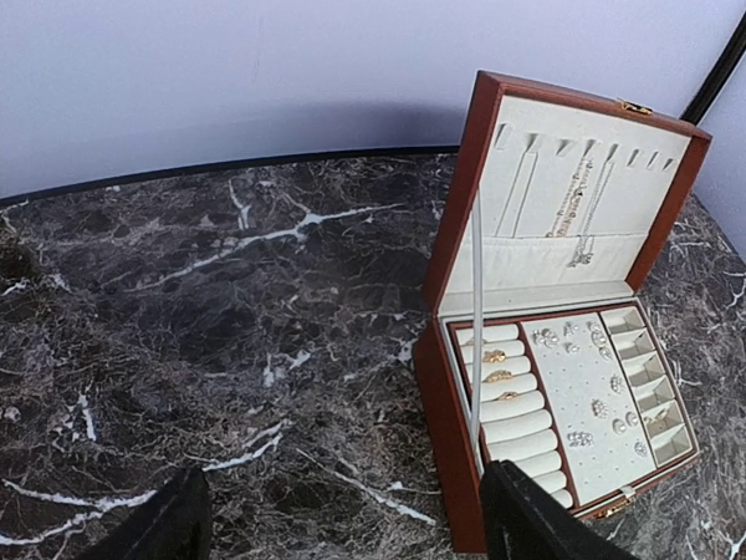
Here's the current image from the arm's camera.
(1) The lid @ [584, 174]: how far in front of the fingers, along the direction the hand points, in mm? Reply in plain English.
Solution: The lid @ [584, 174] lies ahead of the gripper tips, along the gripper axis, by 211 mm.
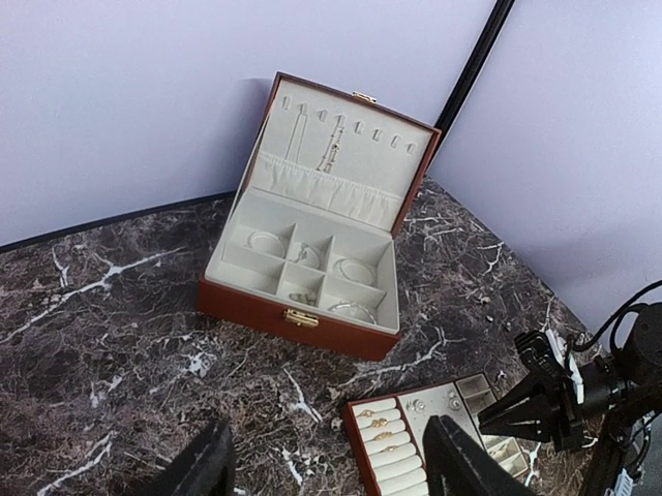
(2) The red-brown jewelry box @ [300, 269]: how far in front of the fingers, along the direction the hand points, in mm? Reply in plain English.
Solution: The red-brown jewelry box @ [300, 269] lies ahead of the gripper tips, along the gripper axis, by 335 mm.
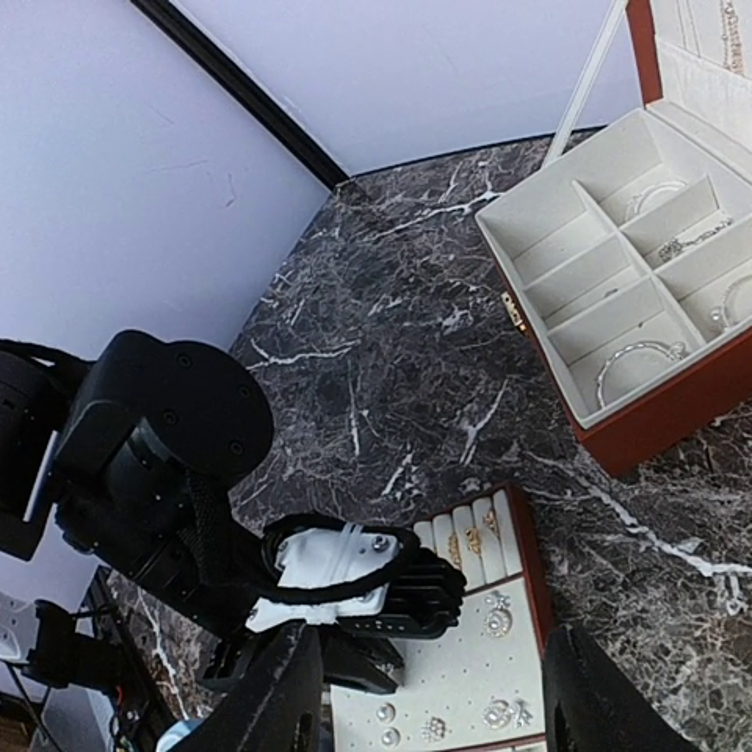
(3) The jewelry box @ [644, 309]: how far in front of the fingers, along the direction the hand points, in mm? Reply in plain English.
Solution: The jewelry box @ [644, 309] lies ahead of the gripper tips, along the gripper axis, by 256 mm.
